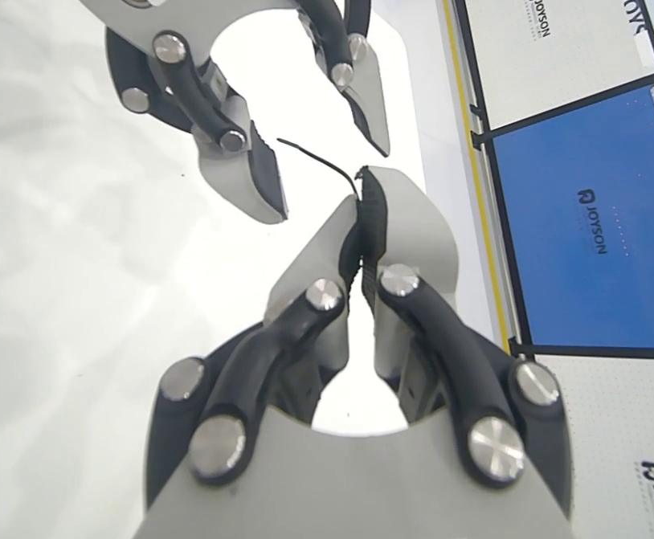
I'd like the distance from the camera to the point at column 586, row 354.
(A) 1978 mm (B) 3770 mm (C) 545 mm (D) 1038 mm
(A)

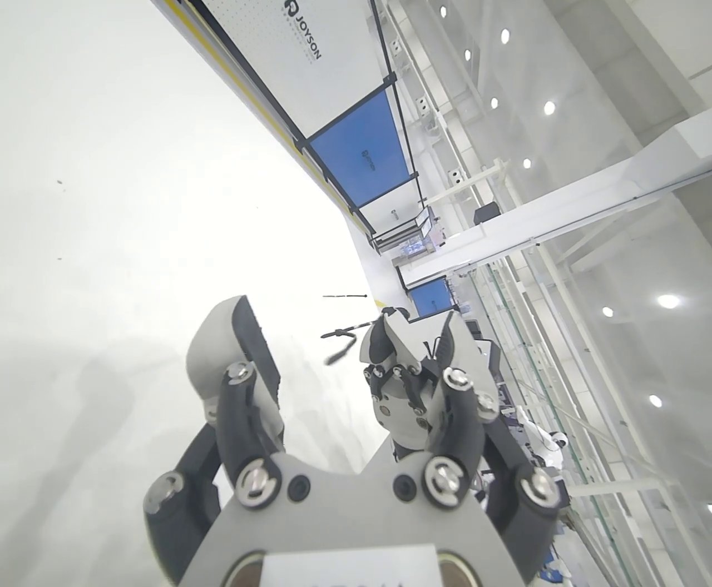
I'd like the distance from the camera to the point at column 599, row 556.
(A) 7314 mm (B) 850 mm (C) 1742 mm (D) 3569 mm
(D)

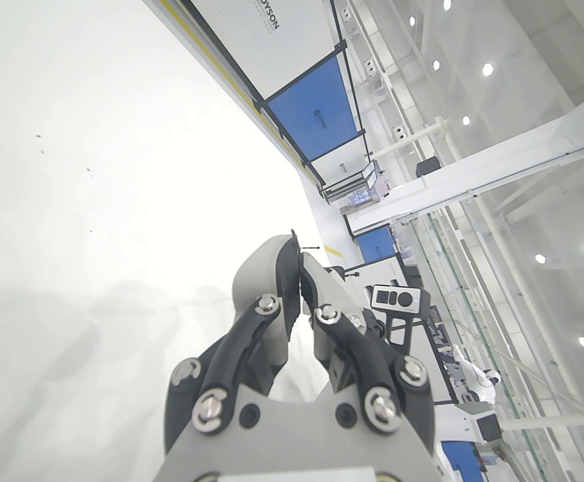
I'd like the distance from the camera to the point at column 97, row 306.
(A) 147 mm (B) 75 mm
(A)

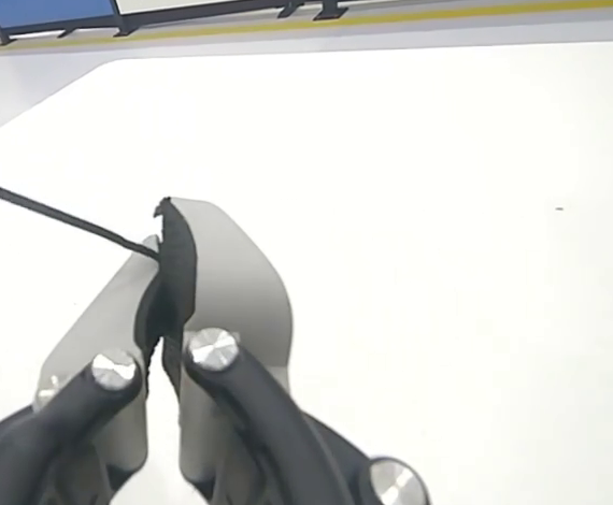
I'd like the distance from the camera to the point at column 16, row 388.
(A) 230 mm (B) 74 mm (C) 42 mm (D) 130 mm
(A)

